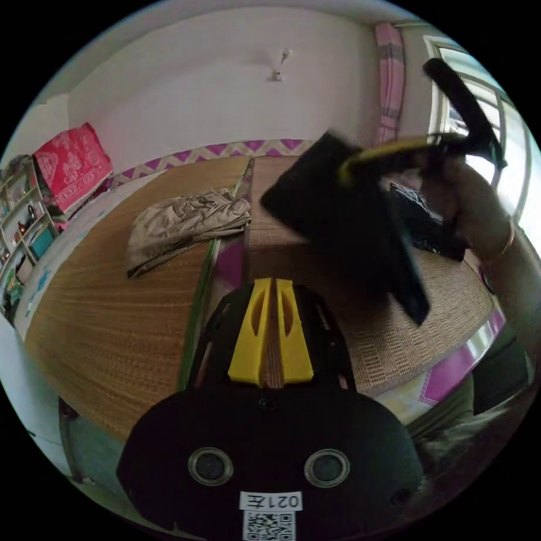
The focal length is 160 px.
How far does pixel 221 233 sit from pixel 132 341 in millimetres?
365

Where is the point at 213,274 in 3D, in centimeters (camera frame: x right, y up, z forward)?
(-14.7, -0.9, 41.7)

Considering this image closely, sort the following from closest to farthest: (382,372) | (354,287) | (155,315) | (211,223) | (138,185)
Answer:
1. (382,372)
2. (155,315)
3. (354,287)
4. (211,223)
5. (138,185)

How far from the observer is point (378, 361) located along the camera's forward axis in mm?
245

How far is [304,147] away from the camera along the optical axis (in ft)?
5.252

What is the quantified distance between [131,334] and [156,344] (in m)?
0.079

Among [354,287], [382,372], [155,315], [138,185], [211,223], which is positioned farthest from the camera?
[138,185]

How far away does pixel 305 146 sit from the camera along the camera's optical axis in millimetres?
1600

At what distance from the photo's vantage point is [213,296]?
0.371 meters

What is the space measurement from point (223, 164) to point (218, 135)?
53.6 cm

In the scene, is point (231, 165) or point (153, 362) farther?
point (231, 165)

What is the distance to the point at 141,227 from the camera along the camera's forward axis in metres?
0.458

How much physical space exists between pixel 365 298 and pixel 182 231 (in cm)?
50.6

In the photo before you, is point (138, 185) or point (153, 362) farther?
point (138, 185)

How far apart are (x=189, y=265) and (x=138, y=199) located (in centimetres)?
96.8

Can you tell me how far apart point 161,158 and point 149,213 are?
172.8 cm

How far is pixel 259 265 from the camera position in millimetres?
412

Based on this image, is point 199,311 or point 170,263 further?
point 170,263

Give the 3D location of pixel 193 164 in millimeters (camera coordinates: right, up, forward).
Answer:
(-826, 1144, 1472)

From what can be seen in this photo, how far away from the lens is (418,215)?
453mm

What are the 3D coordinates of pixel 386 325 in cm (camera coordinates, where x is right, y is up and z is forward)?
(25.2, -11.7, 29.5)

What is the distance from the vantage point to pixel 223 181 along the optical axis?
0.913 meters

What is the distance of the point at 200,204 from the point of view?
572 millimetres
